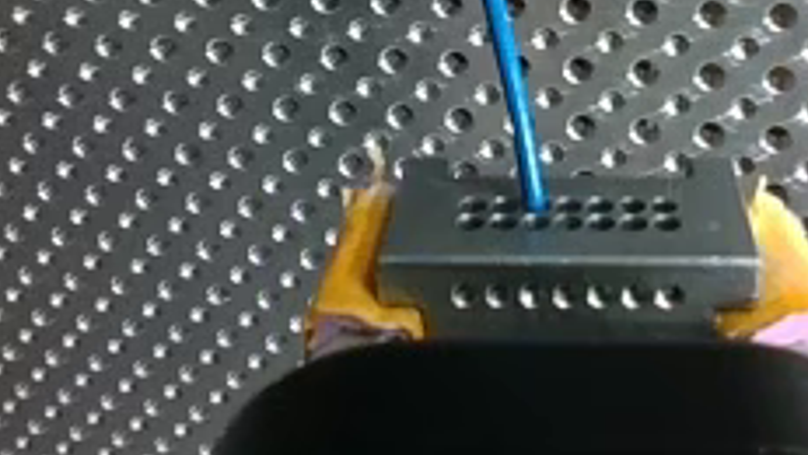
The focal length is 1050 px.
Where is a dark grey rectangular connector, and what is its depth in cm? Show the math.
Pixel: (617, 267)
Edge pixels: (383, 250), (757, 250)
Size in pixels = 757 - 383 = 374 px
Actual size: about 4.0 cm
Depth = focal length * actual size / size in pixels = 1050 * 4.0 / 374 = 11.2 cm
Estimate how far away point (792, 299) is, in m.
0.113
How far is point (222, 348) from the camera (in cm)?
40.5
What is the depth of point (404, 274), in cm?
11.1
